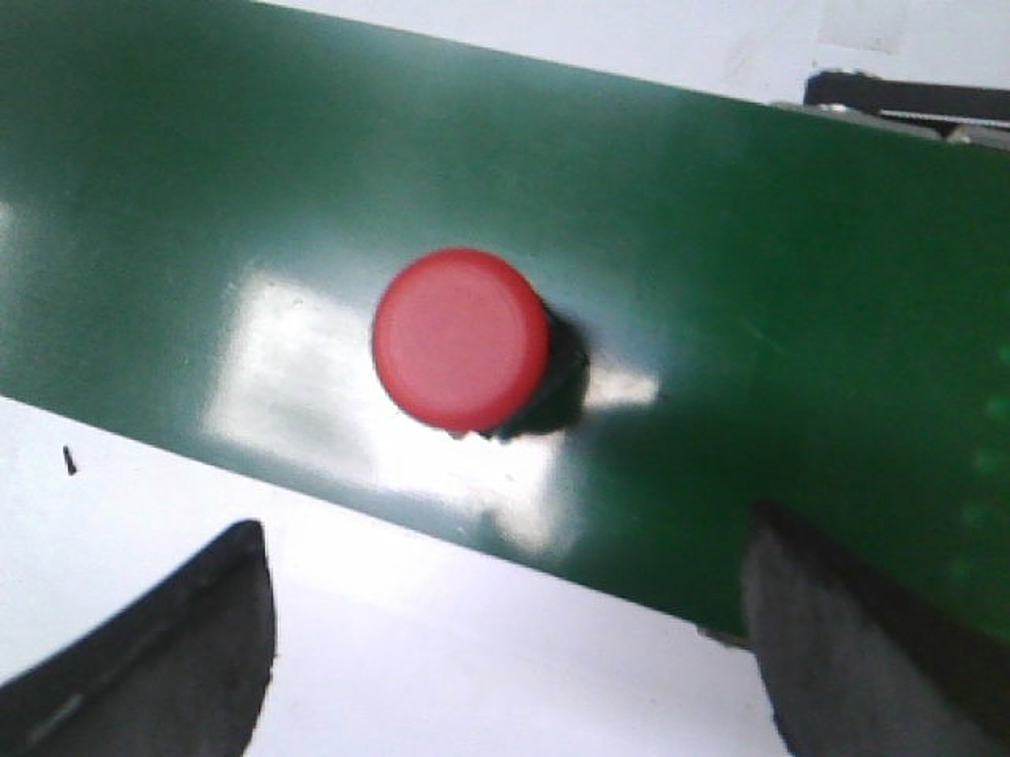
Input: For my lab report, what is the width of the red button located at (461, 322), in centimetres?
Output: roughly 3.3 cm
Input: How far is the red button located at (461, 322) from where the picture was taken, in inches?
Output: roughly 5.6 in
